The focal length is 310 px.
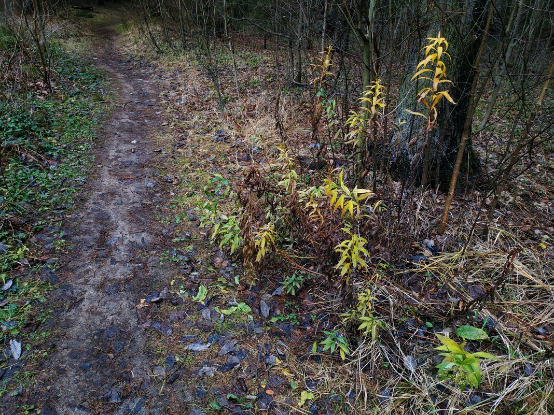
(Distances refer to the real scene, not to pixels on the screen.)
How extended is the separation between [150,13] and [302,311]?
13846 millimetres

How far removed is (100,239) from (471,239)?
13.3 ft

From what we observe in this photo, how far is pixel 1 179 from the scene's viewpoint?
160 inches

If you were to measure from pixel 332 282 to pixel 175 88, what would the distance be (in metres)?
7.50

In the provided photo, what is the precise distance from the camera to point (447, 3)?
3.55 m

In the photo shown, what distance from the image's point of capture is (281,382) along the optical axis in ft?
7.89

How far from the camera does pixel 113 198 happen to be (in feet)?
14.0

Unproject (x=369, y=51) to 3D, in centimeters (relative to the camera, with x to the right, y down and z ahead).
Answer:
(96, -163, 327)

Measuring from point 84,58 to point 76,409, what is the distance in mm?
11847

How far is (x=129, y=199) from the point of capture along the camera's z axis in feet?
14.1

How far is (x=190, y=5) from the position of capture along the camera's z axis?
9.52m

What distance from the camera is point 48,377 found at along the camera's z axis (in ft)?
7.47

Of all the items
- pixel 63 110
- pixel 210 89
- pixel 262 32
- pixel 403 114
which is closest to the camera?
pixel 403 114

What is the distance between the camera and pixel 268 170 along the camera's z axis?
15.4 ft

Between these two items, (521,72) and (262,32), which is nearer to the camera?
(521,72)

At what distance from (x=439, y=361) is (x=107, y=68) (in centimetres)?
1174

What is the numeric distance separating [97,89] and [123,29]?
34.3 feet

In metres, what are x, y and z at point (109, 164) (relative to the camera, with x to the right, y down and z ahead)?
(-2.68, -0.69, 5.04)

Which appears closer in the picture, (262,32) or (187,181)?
(187,181)

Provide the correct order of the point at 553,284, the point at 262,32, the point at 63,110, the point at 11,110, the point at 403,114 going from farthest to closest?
the point at 262,32
the point at 63,110
the point at 11,110
the point at 403,114
the point at 553,284

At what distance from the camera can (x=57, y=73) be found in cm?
791

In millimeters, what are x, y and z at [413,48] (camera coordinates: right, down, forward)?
(1847, -2160, 4266)

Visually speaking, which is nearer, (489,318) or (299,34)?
(489,318)
